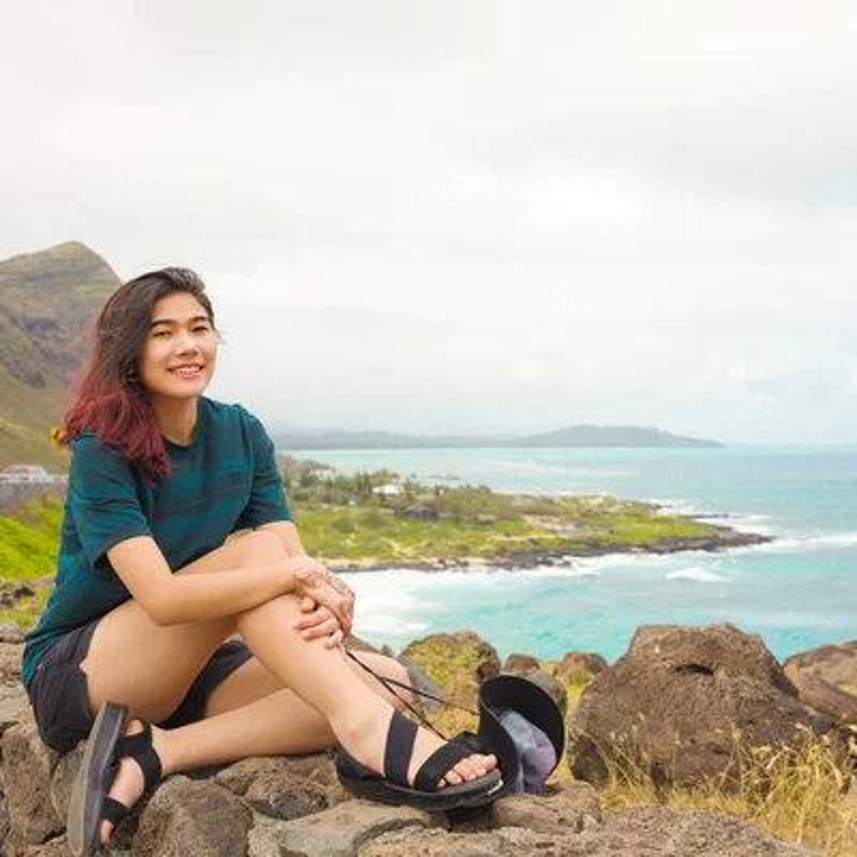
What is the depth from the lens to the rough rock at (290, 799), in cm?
258.6
